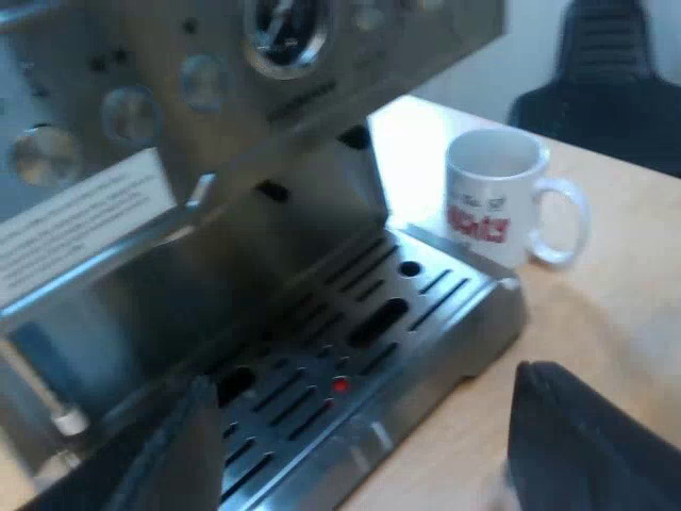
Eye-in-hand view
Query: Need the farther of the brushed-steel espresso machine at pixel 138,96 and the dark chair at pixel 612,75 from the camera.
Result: dark chair
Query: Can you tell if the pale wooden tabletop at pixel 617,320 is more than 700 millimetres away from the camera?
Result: nope
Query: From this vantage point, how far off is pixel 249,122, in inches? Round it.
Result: 10
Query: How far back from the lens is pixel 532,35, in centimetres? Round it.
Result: 128
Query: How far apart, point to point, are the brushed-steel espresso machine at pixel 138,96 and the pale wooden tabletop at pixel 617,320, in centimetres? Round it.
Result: 41
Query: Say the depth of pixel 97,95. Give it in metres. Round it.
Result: 0.20
